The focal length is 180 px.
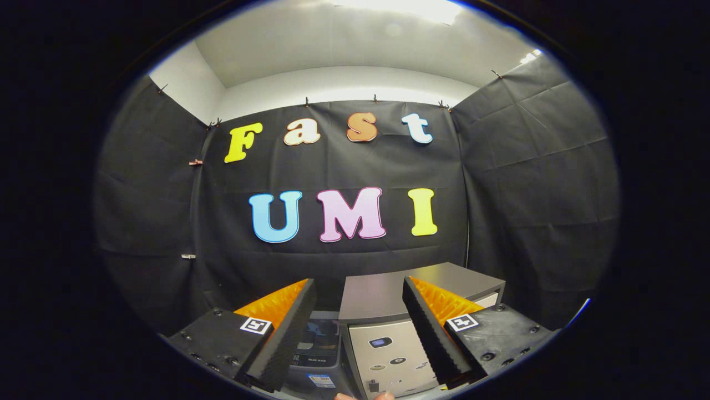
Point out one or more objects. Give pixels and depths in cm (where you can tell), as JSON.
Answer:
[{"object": "lid", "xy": [383, 294], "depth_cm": 40.3}, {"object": "washer", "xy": [319, 369]}, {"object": "dark box", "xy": [320, 339], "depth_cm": 45.4}]

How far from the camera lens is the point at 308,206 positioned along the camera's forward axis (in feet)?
3.223

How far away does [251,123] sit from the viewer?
1.063 m

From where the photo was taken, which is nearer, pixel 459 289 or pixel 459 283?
pixel 459 289

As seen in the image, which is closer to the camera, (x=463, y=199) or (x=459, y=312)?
(x=459, y=312)

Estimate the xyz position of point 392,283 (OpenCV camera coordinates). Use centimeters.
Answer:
(9.4, 25.1, 47.7)

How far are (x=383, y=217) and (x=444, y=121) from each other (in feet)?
3.237

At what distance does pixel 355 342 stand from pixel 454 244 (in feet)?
3.118

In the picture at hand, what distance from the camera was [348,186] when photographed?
102.8cm

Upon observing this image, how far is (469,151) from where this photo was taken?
1.031 meters

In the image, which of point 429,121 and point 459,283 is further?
point 429,121

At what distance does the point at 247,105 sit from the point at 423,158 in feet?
5.107

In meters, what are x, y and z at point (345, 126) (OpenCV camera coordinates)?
(-0.096, -0.617, 1.101)

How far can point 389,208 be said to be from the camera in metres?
1.021

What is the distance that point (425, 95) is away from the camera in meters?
1.238

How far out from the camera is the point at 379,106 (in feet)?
3.771

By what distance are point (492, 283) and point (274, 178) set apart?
1153 mm

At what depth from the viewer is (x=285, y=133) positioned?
3.477 ft
